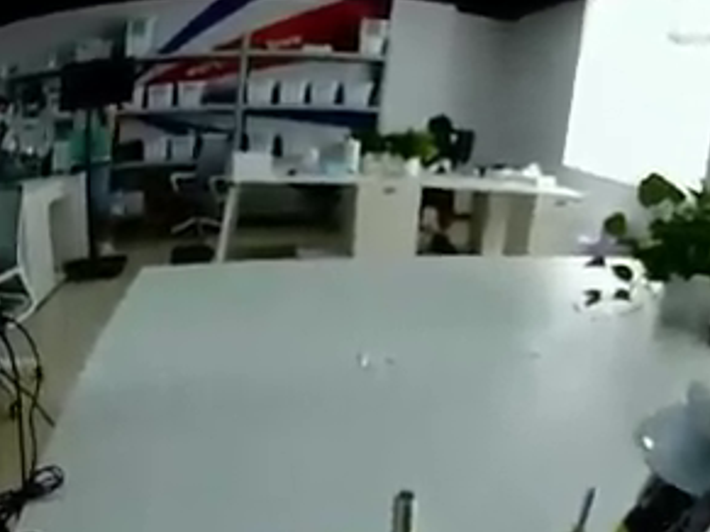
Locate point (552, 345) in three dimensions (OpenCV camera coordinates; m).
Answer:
(0.341, 0.135, 0.849)

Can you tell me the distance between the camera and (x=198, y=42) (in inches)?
191.73

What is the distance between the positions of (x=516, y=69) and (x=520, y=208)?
8.375ft

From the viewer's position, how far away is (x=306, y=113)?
499.8 centimetres

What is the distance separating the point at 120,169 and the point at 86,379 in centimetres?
464.6

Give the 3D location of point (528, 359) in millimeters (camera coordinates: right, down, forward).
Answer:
(275, 149, 788)

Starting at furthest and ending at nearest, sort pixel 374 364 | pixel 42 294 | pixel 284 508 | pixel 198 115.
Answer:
pixel 198 115, pixel 42 294, pixel 374 364, pixel 284 508

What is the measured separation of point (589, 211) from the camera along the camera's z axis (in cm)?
392.8

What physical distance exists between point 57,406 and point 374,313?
5.675 ft

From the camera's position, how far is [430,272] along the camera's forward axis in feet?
4.072

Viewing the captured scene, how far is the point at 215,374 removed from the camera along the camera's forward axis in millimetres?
730

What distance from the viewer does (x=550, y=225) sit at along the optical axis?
132.04 inches

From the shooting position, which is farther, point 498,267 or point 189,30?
point 189,30

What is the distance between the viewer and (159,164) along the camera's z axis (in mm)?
4834

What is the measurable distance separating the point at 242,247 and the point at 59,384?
2.093m

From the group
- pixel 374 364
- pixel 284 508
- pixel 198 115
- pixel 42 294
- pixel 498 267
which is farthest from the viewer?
pixel 198 115

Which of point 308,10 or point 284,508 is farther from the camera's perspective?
point 308,10

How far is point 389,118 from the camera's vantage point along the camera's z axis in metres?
5.278

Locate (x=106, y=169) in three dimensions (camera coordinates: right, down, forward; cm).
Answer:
(-196.0, -78.7, 368.5)

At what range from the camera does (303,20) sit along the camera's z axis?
5005mm

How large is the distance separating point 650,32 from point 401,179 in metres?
2.331

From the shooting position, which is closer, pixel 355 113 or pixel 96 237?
pixel 96 237

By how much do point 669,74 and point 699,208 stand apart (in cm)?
292.0
